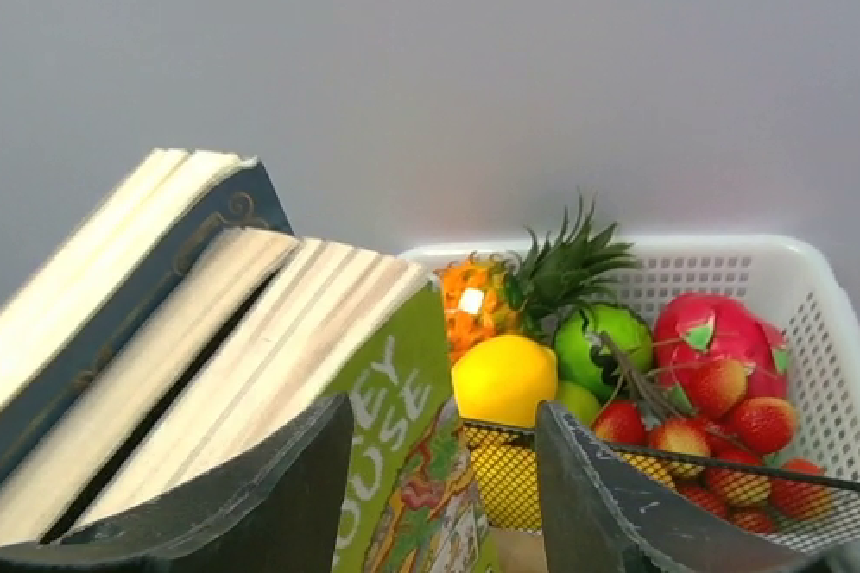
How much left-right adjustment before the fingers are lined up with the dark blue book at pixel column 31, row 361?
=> Left: 87 millimeters
